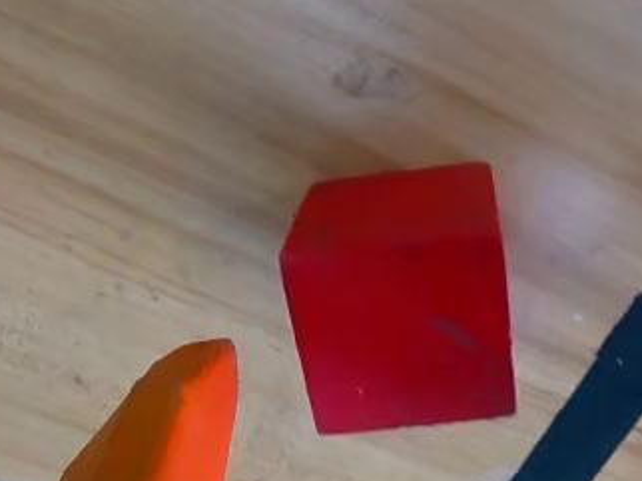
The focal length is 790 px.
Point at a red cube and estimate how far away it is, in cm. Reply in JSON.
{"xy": [393, 268], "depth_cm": 13.7}
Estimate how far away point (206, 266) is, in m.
0.184
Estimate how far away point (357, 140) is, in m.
0.169
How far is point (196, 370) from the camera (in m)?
0.121
